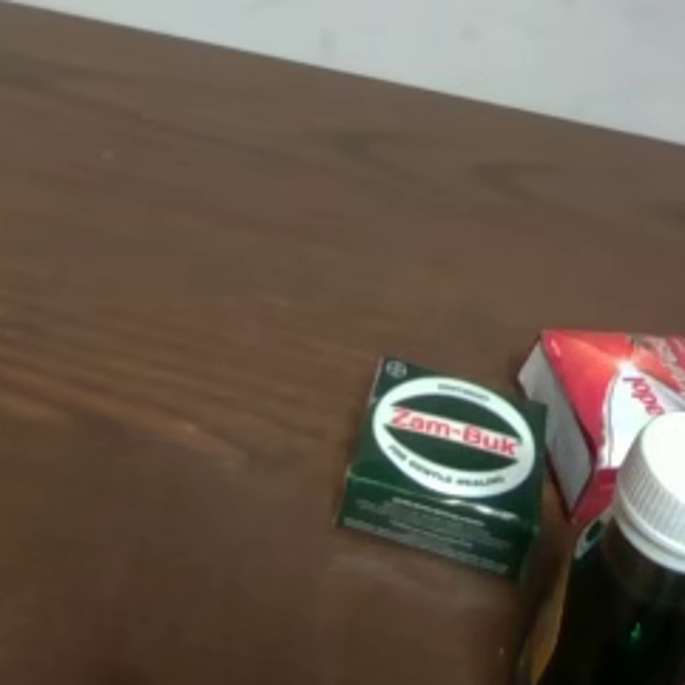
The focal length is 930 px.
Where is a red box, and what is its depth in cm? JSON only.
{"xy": [612, 379], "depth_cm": 33.4}
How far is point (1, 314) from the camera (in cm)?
35.6
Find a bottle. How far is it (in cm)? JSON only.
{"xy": [606, 657], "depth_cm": 20.6}
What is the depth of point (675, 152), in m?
0.605
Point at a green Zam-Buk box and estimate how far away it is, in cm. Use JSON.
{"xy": [441, 476], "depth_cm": 29.3}
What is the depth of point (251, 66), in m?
0.596
